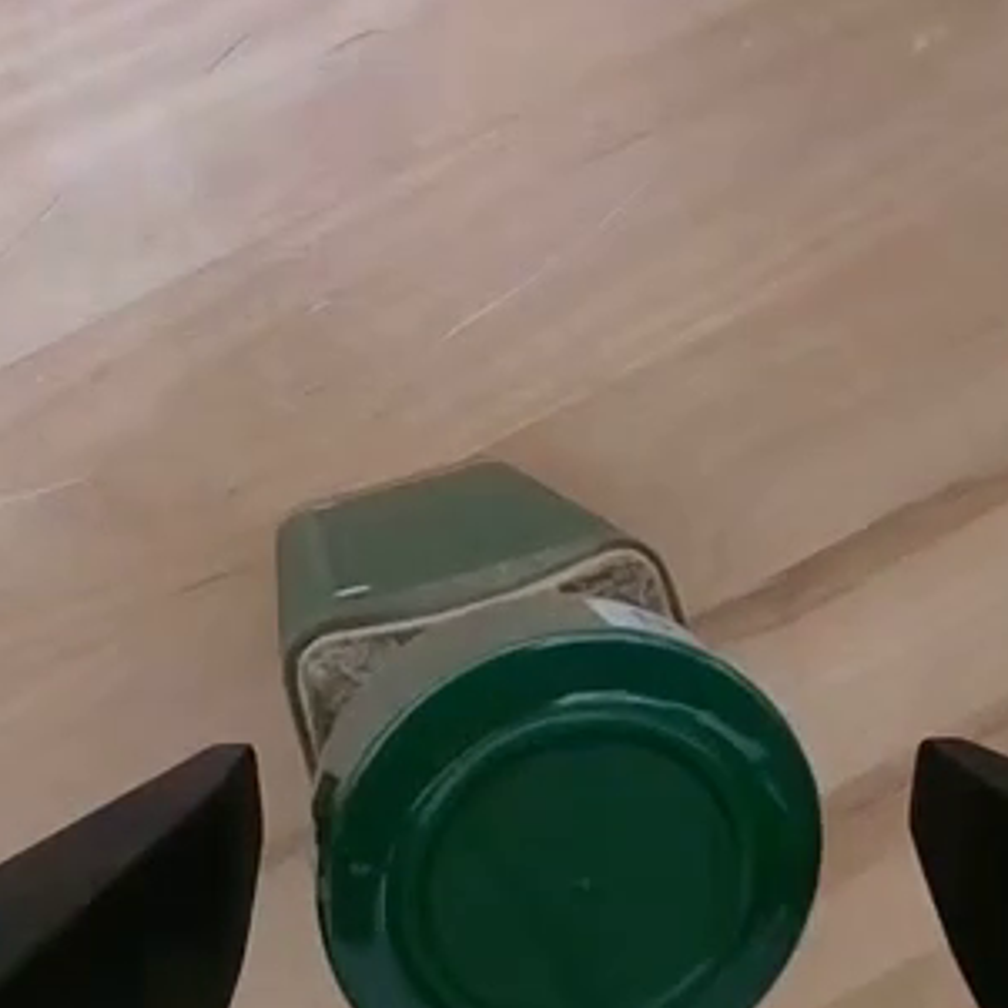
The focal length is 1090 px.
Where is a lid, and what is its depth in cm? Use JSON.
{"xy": [574, 825], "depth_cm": 8.9}
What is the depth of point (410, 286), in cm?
18.0
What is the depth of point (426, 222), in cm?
17.8
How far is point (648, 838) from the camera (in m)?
0.091
